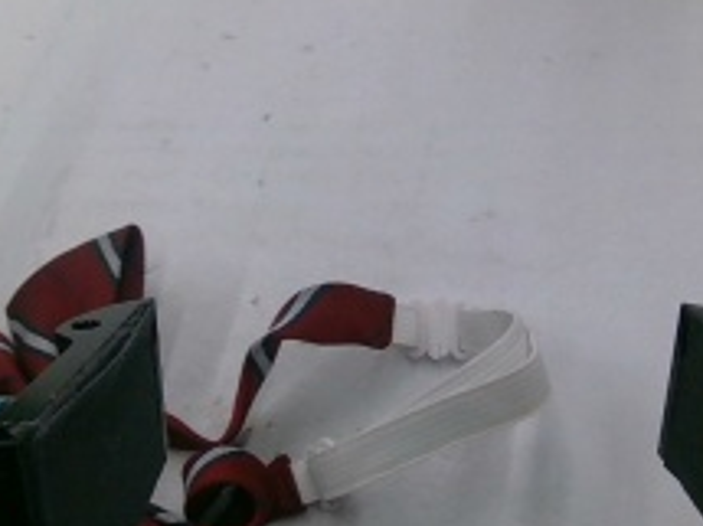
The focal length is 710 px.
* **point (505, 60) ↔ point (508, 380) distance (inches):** 5.0
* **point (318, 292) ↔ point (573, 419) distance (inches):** 2.7
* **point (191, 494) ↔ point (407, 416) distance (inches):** 2.2
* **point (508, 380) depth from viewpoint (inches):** 5.5
